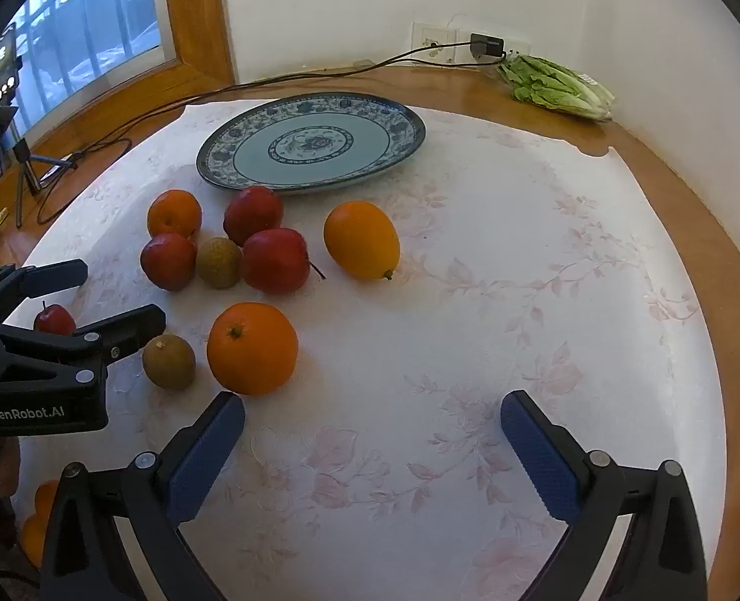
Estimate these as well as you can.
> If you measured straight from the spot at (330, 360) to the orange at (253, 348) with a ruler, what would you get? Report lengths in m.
0.034 m.
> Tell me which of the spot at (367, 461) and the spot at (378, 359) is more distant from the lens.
The spot at (378, 359).
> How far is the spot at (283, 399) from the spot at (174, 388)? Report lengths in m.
0.048 m.
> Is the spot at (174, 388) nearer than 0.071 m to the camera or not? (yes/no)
No.
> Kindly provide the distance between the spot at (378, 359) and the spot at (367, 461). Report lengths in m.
0.041 m.
